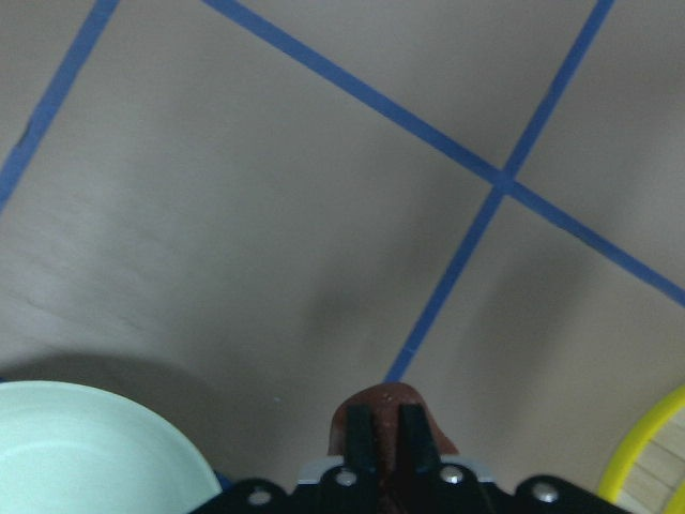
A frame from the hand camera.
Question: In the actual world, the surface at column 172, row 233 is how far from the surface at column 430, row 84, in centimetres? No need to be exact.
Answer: 17 centimeters.

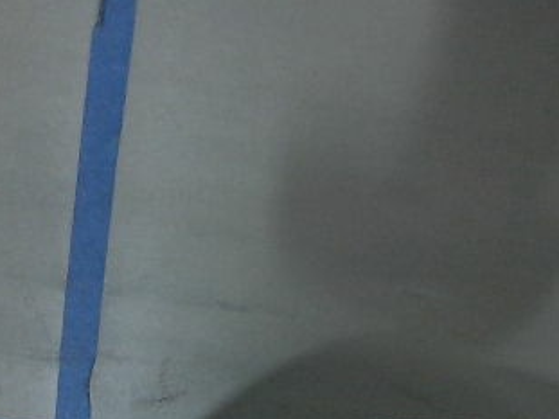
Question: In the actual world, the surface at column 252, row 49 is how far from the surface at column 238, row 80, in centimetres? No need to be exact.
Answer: 1 centimeter.

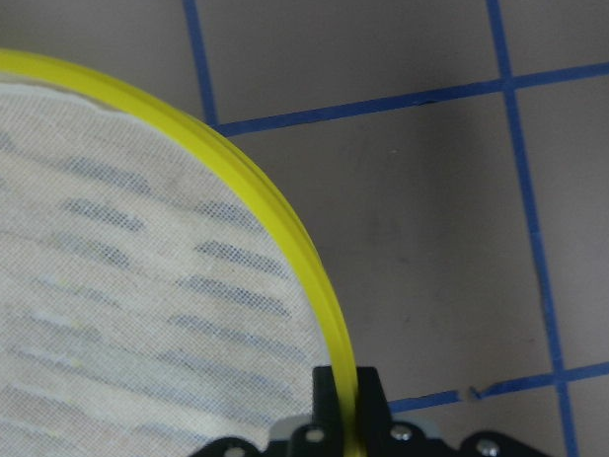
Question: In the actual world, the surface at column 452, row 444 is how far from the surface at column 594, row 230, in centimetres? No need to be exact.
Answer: 21 centimeters.

